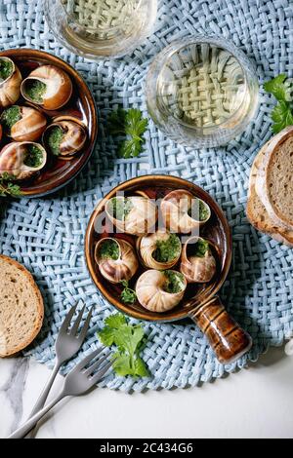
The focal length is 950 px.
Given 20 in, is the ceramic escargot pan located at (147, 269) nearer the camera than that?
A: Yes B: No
B: No
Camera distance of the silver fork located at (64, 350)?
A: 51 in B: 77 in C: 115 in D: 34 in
D: 34 in
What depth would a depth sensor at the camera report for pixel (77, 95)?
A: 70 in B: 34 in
B: 34 in
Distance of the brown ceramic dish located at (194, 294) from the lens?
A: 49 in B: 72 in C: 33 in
C: 33 in
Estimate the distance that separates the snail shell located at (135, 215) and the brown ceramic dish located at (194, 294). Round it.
3 in.
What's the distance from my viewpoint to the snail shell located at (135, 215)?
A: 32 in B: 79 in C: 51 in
A: 32 in
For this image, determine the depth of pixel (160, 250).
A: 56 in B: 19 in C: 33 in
C: 33 in
